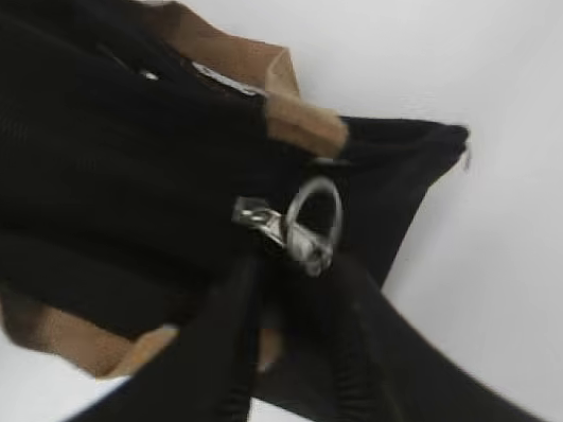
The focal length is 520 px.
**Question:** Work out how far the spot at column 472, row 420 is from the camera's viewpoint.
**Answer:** Around 6.3 centimeters.

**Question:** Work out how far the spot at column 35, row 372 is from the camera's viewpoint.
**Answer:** Around 34.4 centimeters.

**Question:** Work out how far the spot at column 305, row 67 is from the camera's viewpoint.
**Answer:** Around 35.6 centimeters.

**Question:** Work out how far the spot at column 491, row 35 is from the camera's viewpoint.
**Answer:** Around 35.3 centimeters.

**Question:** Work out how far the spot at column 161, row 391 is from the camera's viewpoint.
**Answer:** Around 7.2 centimeters.

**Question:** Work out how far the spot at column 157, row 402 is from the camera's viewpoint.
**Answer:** Around 6.9 centimeters.

